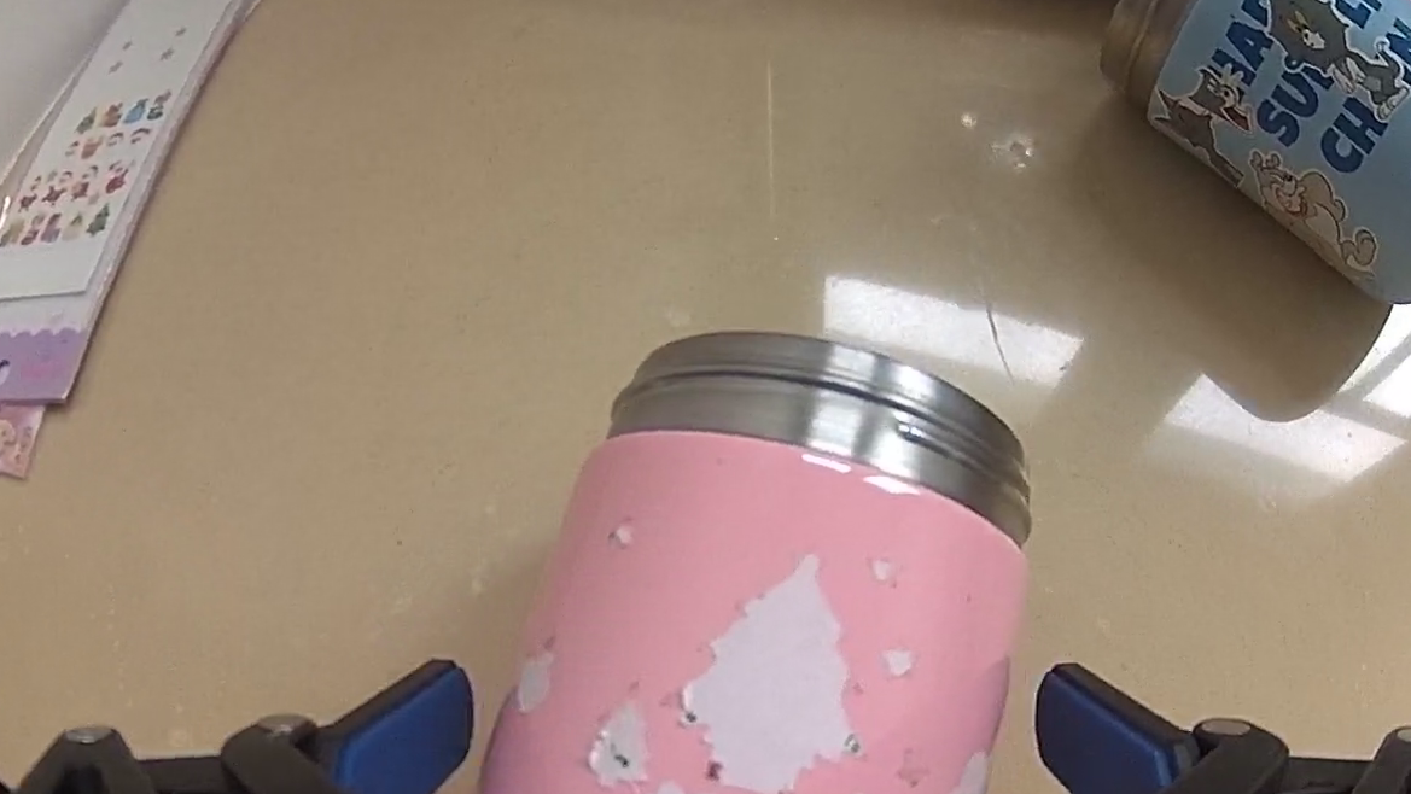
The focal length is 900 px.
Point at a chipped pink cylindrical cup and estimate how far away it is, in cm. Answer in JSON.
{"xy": [751, 713], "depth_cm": 10.3}
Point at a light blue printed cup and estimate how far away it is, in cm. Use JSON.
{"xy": [1260, 42], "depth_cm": 18.3}
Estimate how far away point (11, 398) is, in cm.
22.8
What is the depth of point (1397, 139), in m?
0.17
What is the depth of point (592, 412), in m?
0.22
